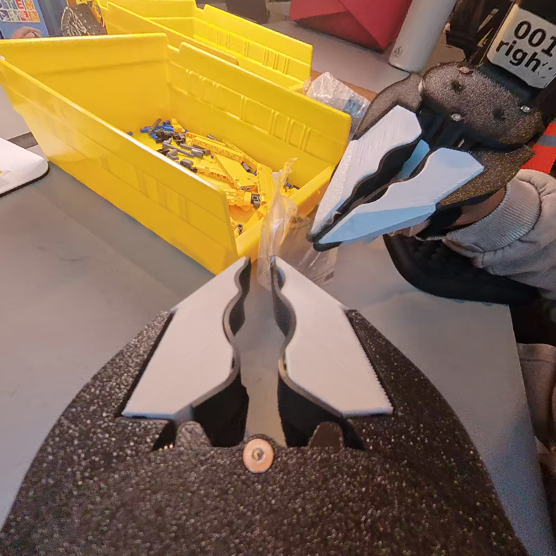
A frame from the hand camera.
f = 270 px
Point [249, 251] further away than point [217, 336]? (Y/N)
Answer:
Y
how much behind point [354, 318] is point [490, 390]
Use cm.
Answer:
About 14.2 cm.
Less than 4 cm from the camera: is that where point [419, 387] is? (Y/N)
Answer:
N
When you look at this photo, can you tell me which of the two, point [17, 282] or point [37, 362], is positioned farther away from the camera that took it?
Answer:
Point [17, 282] is more distant.
How much is the distance from point [490, 390] to point [419, 387]? Use cm.
Answer:
Roughly 23.1 cm.
What's the spatial distance between point [354, 318] and point [249, 251]? Use cm.
Answer:
I'd say 13.4 cm.
